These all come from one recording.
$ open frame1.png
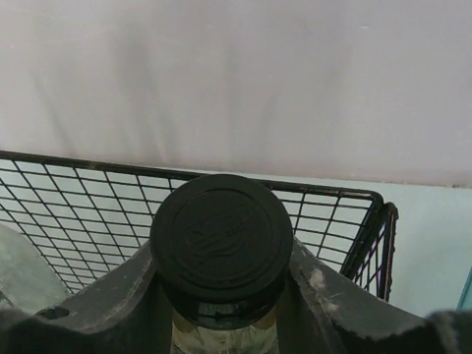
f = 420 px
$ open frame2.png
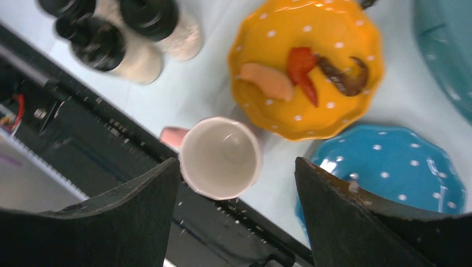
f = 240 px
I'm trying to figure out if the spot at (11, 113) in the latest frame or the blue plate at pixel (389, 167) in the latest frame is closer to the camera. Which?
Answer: blue plate at pixel (389, 167) in the latest frame
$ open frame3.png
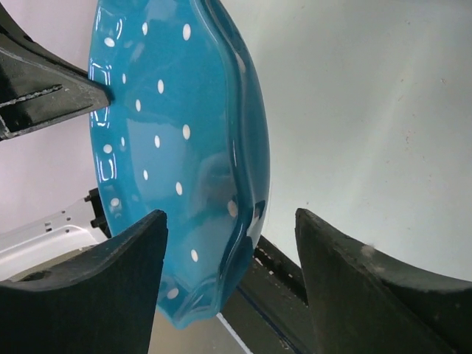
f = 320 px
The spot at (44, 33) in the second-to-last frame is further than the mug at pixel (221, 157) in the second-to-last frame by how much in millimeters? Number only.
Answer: 61
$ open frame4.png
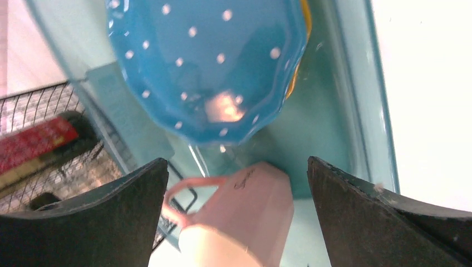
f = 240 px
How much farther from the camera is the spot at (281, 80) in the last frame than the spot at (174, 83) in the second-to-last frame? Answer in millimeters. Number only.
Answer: 26
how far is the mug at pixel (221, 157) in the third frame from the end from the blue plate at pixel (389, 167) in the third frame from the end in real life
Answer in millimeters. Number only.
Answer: 221
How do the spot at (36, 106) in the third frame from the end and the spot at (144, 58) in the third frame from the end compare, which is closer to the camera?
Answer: spot at (144, 58) in the third frame from the end
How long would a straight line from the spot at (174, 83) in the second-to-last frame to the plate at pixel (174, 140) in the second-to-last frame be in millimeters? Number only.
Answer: 30
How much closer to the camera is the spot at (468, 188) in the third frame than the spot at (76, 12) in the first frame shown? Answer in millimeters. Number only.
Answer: 57
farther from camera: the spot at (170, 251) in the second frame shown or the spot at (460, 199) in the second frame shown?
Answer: spot at (170, 251) in the second frame shown
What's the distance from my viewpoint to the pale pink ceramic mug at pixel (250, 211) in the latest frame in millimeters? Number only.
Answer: 193
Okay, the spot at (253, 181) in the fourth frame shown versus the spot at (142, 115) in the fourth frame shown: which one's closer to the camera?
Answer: spot at (253, 181) in the fourth frame shown
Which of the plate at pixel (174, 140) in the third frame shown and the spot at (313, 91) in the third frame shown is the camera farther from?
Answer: spot at (313, 91) in the third frame shown
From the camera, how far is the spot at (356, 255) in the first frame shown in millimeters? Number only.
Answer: 201
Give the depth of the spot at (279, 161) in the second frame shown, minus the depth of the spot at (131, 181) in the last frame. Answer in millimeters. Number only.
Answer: 239
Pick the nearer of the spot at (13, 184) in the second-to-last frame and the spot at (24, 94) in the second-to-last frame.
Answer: spot at (24, 94) in the second-to-last frame
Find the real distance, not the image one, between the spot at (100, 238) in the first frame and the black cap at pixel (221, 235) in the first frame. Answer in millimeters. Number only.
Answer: 332
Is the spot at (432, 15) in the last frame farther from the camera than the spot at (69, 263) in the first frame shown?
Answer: No.
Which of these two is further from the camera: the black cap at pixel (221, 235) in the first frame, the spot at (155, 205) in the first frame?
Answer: spot at (155, 205) in the first frame
